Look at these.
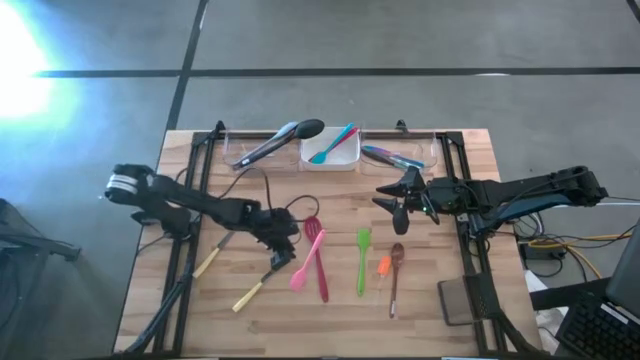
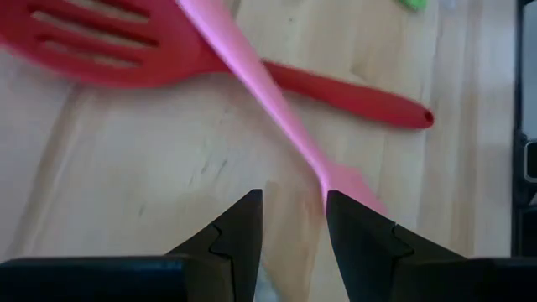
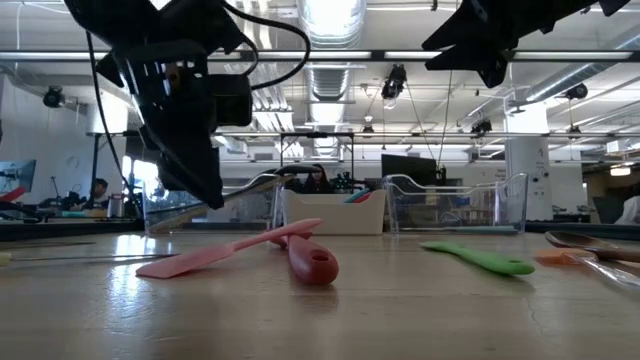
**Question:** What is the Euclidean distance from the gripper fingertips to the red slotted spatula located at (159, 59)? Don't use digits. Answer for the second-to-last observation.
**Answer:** three inches

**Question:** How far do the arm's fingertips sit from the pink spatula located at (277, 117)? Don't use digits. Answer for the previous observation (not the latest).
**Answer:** two inches

